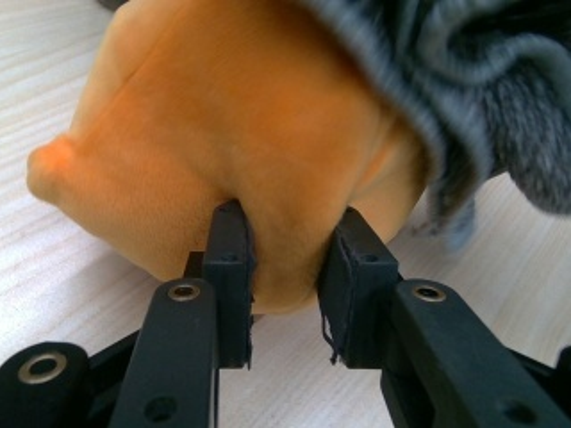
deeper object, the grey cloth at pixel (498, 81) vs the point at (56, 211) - the point at (56, 211)
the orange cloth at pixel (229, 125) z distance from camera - 11.0 cm
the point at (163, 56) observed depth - 10.7 cm
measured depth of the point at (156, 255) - 10.5 cm
